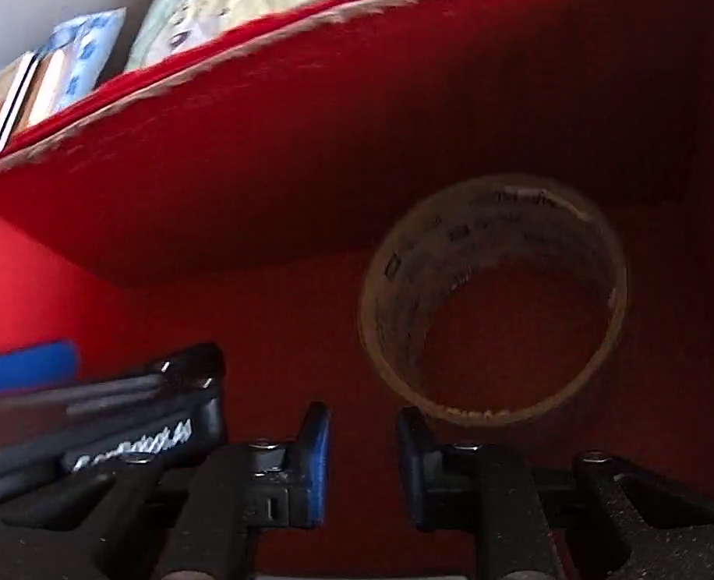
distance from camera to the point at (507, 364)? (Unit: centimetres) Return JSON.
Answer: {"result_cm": 20.4}
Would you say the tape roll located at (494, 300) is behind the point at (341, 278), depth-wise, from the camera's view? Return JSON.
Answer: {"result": false}
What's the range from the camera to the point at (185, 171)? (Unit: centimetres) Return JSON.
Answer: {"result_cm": 19.6}
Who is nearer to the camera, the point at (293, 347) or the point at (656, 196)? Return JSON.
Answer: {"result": "point at (656, 196)"}
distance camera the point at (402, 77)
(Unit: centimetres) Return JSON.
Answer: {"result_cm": 15.5}
